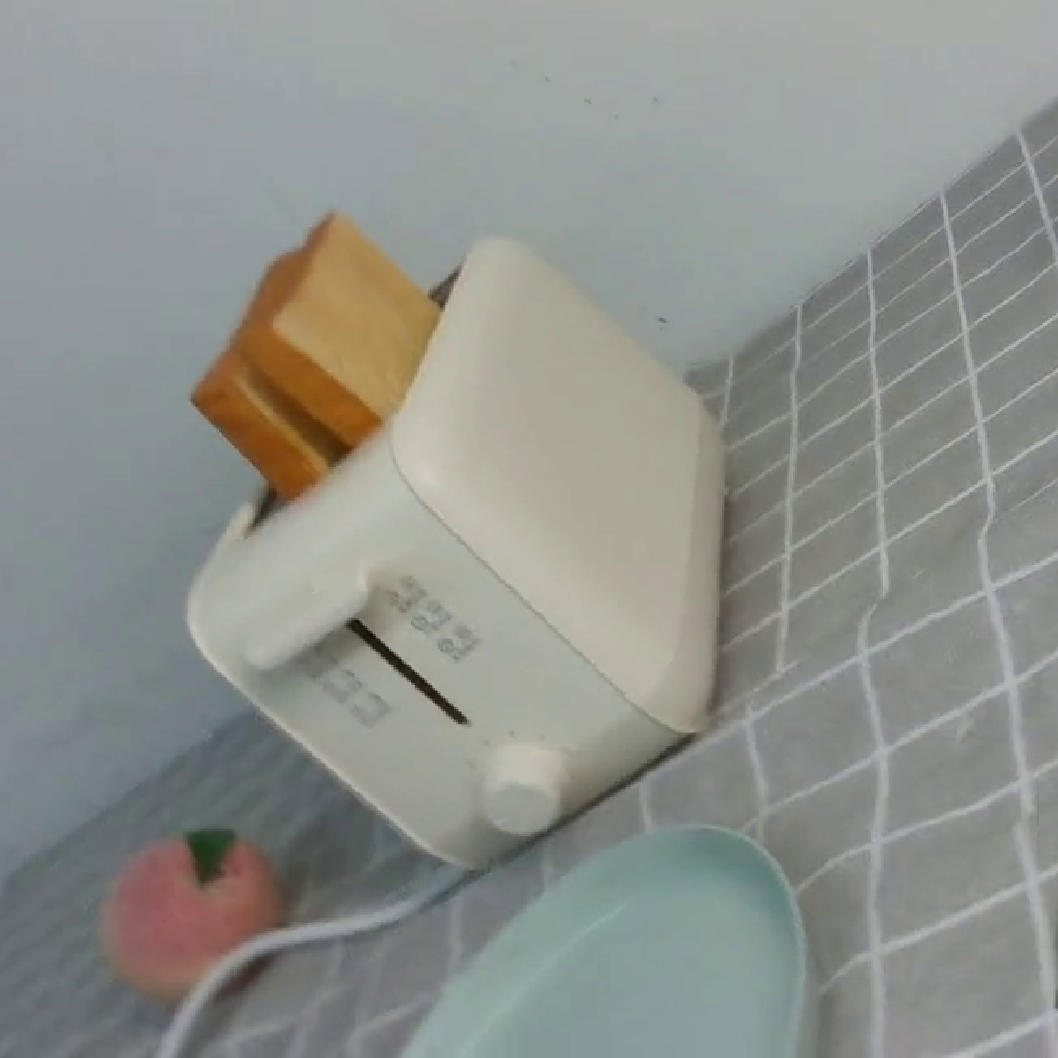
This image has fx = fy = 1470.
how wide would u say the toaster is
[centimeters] 15.6 centimetres
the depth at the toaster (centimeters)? 50.2 centimetres
